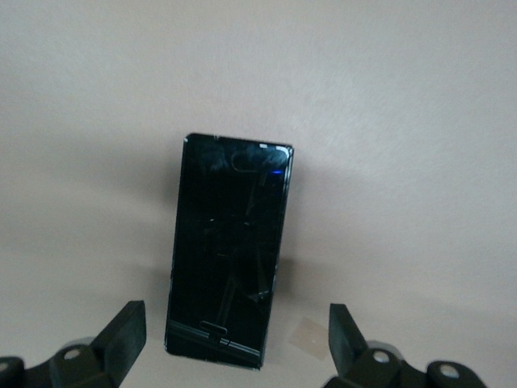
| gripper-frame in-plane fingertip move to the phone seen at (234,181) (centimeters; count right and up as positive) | (-0.4, 6.6) |
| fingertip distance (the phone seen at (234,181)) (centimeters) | 6.9 |
